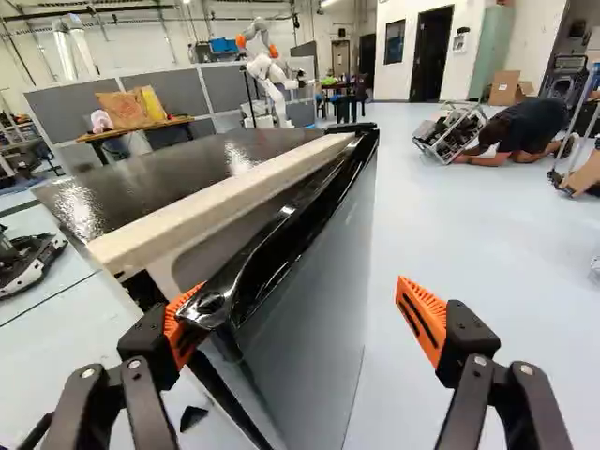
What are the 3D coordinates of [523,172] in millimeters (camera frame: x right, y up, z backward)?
(1999, 583, -2041)

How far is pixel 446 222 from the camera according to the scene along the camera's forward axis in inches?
58.79

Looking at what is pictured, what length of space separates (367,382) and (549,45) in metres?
6.668

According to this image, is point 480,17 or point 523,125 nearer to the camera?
point 523,125

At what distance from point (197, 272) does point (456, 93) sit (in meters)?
6.895

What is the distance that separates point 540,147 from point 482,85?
13.313 ft

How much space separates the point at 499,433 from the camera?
1.987 ft

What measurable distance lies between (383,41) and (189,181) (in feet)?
26.736

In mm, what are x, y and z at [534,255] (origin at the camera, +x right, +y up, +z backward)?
(1215, -113, -1177)

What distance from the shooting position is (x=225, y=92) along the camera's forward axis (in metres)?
2.736

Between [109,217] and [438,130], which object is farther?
[438,130]

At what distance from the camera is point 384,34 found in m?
5.968

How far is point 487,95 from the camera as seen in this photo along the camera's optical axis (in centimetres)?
498.3

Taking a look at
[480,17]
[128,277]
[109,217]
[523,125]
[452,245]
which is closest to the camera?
[128,277]

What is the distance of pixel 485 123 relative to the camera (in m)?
2.082

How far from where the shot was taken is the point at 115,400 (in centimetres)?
10.3

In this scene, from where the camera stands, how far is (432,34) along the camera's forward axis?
5087 millimetres

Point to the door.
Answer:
(323, 309)
